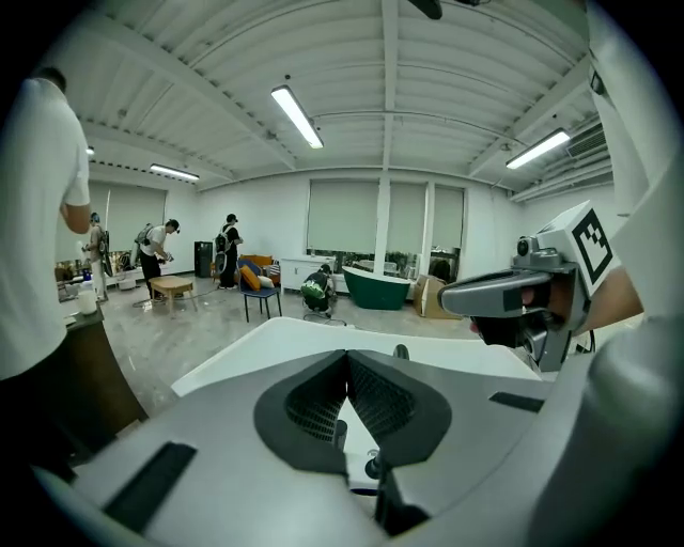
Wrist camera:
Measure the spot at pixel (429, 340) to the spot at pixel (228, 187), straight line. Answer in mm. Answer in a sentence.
The estimated distance from the spot at pixel (228, 187) to the spot at pixel (429, 340) is 5336 mm.
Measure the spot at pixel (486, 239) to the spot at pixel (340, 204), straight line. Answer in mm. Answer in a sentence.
The estimated distance from the spot at pixel (340, 204) to the spot at pixel (486, 239) is 3209 mm.
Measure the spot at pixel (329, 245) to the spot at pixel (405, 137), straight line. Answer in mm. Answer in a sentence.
The estimated distance from the spot at pixel (405, 137) to the spot at pixel (329, 245) is 2473 mm.
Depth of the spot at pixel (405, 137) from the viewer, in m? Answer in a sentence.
The spot at pixel (405, 137) lies at roughly 2.007 m from the camera.
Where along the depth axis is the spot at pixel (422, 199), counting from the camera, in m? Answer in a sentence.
The spot at pixel (422, 199) lies at roughly 3.031 m from the camera.
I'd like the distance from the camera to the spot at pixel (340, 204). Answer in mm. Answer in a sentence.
Measured from the camera, the spot at pixel (340, 204) is 3309 mm away.
